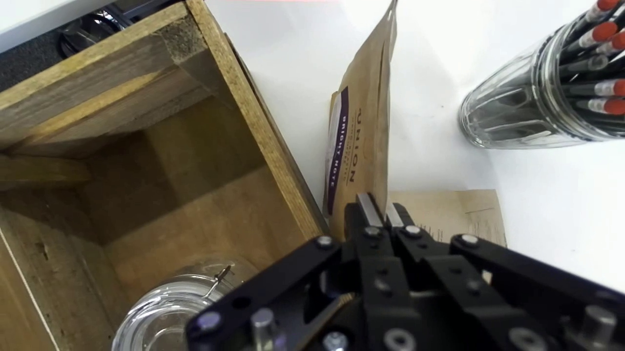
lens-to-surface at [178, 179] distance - 33.3 centimetres
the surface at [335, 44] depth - 33.5 centimetres
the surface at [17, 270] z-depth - 24.0 centimetres
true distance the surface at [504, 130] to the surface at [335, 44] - 17.5 centimetres
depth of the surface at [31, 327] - 23.1 centimetres
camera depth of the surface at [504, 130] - 25.9 centimetres
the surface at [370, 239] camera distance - 12.1 centimetres
